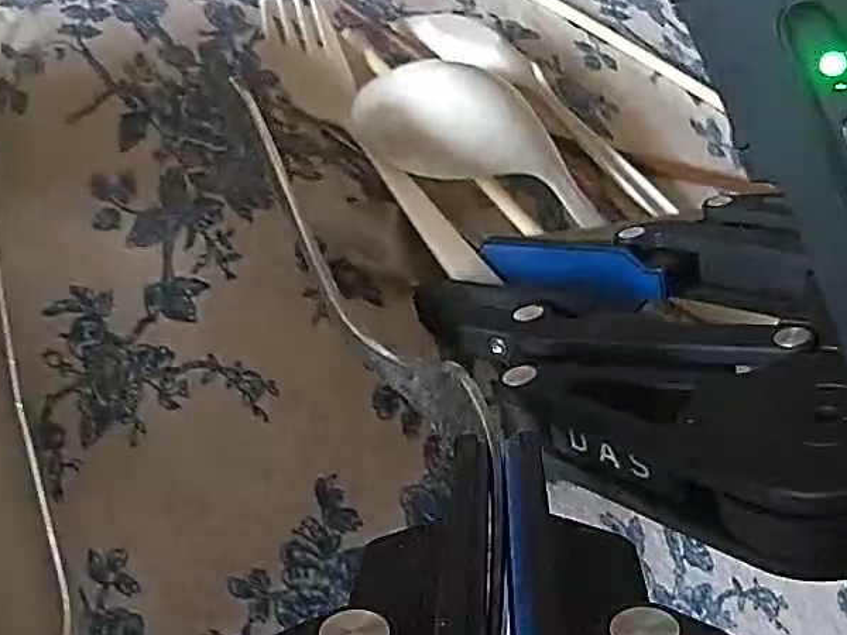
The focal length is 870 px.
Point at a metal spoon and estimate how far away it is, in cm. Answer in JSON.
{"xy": [439, 120], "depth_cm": 26.2}
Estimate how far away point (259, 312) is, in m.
0.228
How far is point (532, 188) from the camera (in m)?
0.274
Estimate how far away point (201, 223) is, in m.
0.240
